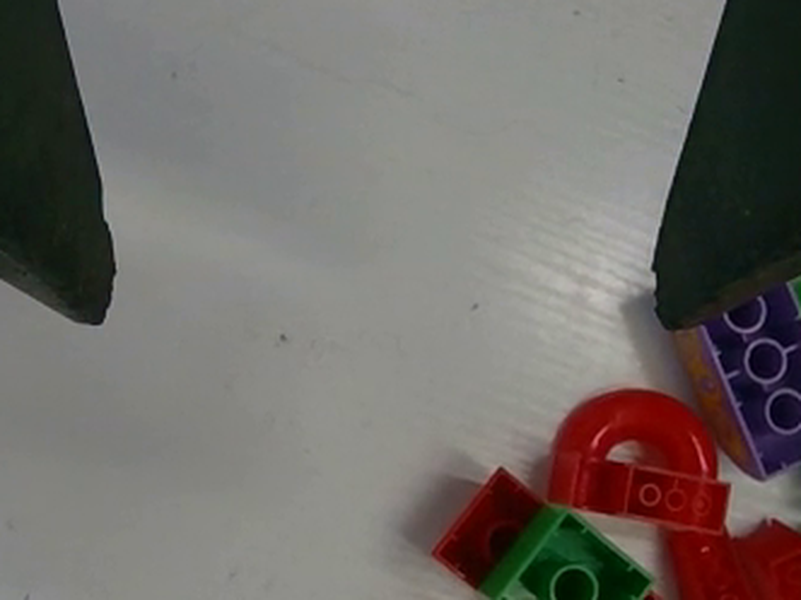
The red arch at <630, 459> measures 5 cm across.
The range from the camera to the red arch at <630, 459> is 29 cm.
